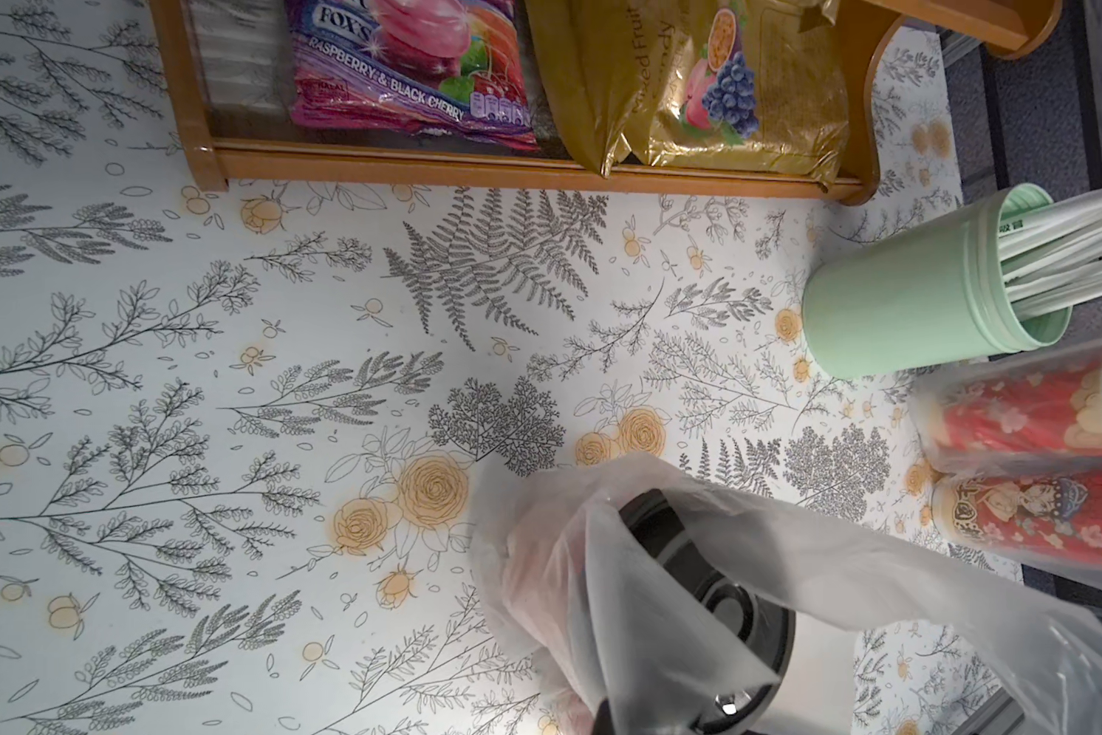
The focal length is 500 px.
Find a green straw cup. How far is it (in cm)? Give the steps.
Pixel: (908, 305)
Edges: (920, 225), (945, 362)
Size in the image = sqrt((945 - 920)^2 + (362 - 225)^2) = 139 px
Real size ≈ 9.6 cm
Depth = focal length * real size / size in the image = 500 * 9.6 / 139 = 34.5 cm
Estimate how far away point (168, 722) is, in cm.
23.5
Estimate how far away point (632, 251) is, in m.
0.364
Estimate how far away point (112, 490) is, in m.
0.229
